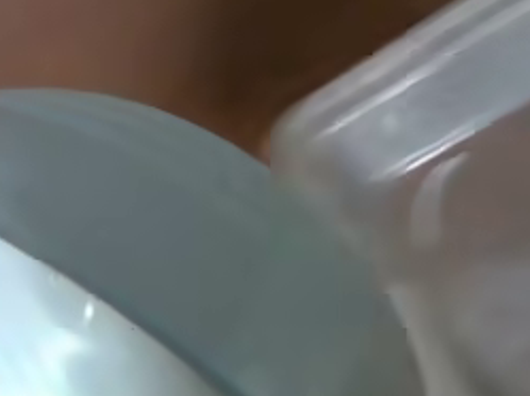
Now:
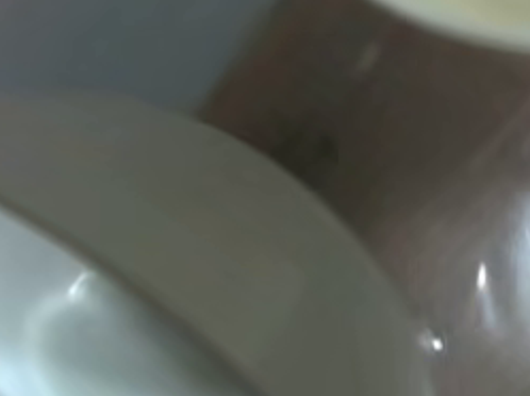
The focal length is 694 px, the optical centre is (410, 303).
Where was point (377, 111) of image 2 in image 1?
out of view
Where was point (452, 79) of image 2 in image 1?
out of view
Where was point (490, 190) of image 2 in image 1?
out of view
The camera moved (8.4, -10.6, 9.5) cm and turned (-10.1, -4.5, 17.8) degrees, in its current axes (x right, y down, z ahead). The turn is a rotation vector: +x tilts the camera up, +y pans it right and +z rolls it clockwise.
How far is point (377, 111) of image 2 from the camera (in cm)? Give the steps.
In image 1: out of view, so can't triangulate
Estimated depth ≈ 16.4 cm
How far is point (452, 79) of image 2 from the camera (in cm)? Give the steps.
In image 1: out of view, so can't triangulate
Estimated depth ≈ 15.9 cm
